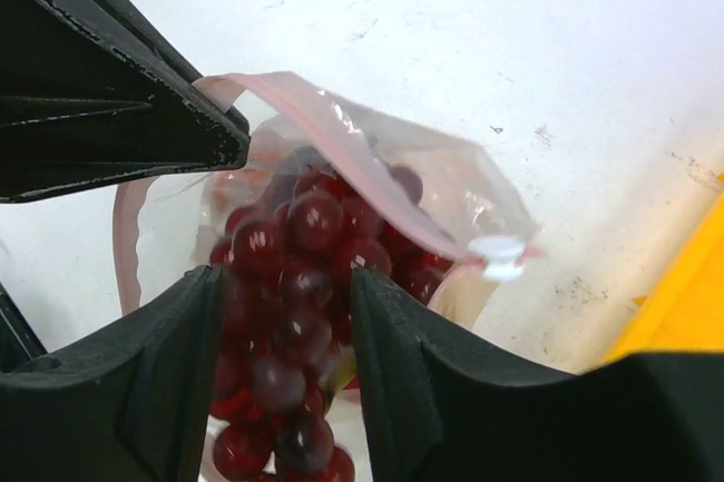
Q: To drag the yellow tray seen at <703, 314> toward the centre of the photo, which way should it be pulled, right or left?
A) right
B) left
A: B
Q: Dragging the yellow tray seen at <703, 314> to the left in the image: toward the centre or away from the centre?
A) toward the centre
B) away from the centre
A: A
